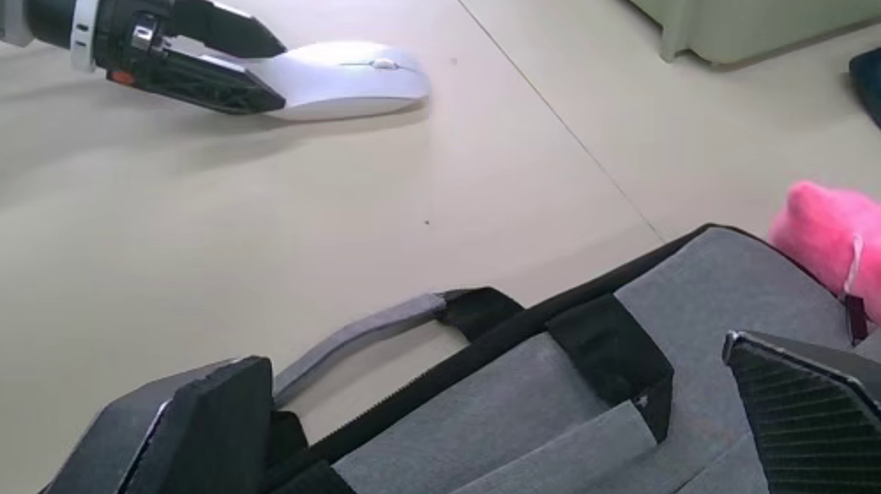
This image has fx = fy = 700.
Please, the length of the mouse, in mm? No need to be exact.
96 mm
